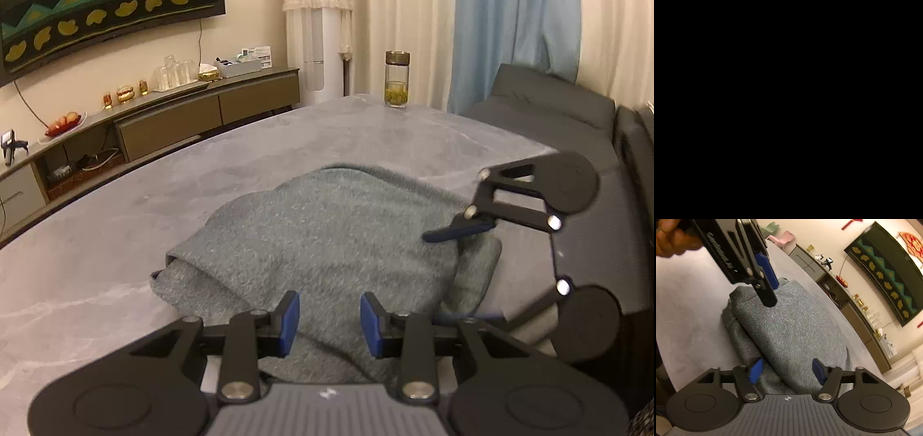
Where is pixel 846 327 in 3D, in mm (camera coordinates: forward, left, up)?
(549, -274, 22)

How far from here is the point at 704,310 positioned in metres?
0.179

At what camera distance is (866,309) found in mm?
1593

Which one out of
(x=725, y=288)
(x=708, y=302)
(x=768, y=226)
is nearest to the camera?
(x=708, y=302)

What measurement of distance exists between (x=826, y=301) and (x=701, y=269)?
527mm

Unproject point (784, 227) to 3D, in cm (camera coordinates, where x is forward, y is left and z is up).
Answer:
(178.4, 8.9, 200.8)

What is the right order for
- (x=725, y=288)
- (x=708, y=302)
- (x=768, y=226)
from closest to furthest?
(x=708, y=302), (x=725, y=288), (x=768, y=226)

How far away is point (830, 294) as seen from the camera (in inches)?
65.68

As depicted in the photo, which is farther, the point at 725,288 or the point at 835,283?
the point at 835,283

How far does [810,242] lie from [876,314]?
1.550 meters

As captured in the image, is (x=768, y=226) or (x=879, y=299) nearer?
(x=879, y=299)

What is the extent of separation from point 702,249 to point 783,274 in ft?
1.031

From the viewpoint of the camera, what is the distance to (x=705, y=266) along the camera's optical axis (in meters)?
0.228

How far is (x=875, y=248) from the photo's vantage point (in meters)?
1.125

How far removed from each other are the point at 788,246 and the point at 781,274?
2.006m

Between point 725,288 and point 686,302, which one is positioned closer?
point 686,302

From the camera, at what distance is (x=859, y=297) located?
5.309 feet

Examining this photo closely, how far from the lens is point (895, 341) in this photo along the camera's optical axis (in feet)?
4.817

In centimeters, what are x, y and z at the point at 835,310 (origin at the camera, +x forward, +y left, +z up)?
(59.1, -23.8, 11.1)

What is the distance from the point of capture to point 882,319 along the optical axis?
4.978 ft

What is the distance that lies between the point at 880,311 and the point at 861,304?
342 millimetres

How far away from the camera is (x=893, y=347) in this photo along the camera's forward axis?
1.459 metres

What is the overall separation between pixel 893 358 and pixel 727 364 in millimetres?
2240
